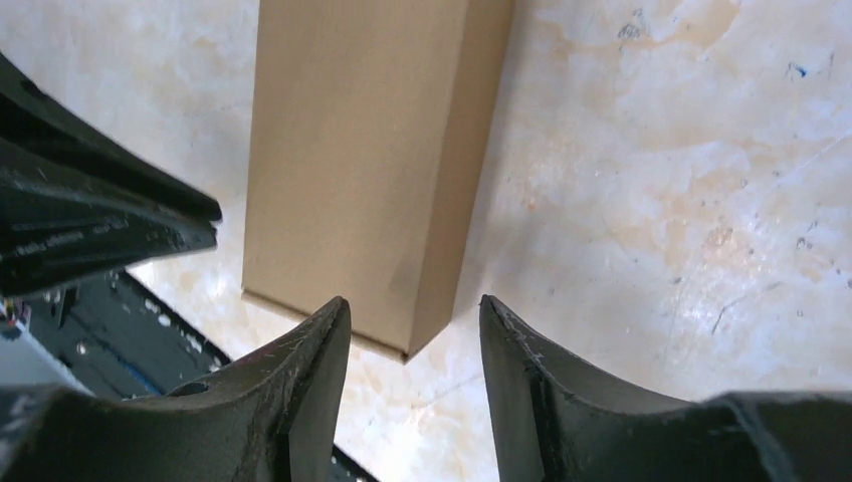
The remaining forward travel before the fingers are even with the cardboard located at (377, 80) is 7 cm.
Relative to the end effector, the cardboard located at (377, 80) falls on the left.
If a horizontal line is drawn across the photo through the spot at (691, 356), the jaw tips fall above it.
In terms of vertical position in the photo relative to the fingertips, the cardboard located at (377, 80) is further up.
